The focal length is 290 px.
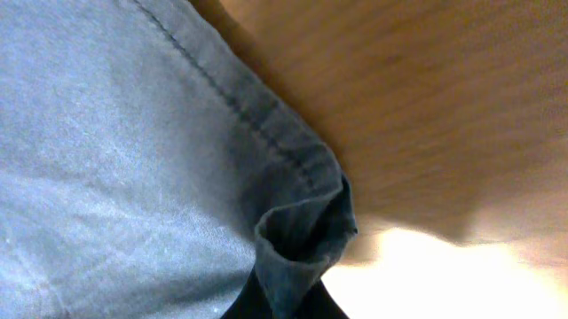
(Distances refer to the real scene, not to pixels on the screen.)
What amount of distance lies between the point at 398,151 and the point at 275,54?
42 millimetres

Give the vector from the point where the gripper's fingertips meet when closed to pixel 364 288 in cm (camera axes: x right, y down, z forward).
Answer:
(2.8, 0.9, 0.1)

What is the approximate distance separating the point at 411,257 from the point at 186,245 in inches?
3.23

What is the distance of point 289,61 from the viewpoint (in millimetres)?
77

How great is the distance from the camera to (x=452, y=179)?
0.075m

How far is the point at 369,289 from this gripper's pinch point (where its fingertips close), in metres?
0.031

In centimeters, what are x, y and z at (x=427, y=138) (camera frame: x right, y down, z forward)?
(3.7, -0.5, 7.3)

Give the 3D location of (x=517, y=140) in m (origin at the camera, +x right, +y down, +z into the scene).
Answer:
(0.055, -0.004, 0.067)

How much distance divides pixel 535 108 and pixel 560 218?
2.9 centimetres

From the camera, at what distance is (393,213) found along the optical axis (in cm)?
8.3

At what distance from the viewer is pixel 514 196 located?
0.071 meters

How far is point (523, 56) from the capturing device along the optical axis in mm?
61

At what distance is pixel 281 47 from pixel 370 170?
4.2 centimetres

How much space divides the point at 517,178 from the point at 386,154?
3.1 cm

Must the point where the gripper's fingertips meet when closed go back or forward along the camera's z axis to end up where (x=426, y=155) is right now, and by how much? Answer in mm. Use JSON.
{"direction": "back", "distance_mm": 20}

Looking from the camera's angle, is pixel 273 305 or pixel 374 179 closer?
pixel 273 305

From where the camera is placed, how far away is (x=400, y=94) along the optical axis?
71 millimetres

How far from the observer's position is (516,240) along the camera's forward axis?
7.5cm

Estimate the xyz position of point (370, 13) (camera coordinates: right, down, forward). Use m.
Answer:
(0.021, -0.033, 0.066)

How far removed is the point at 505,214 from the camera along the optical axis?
73 mm

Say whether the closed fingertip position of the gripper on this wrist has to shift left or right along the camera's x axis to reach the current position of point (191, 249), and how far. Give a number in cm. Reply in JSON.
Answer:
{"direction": "left", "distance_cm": 3.6}

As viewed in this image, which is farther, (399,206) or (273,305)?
(399,206)

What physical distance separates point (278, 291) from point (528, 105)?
0.070 meters

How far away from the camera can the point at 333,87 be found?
76mm
